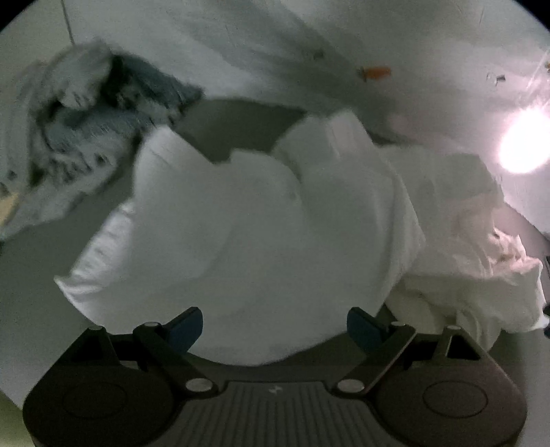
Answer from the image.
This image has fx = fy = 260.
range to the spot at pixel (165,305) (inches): 10.2
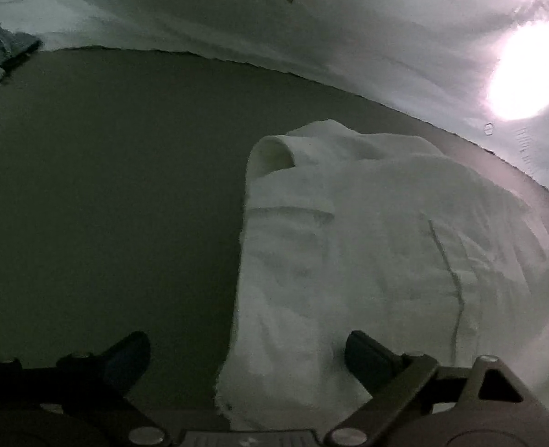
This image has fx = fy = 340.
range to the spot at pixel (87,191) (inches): 8.7
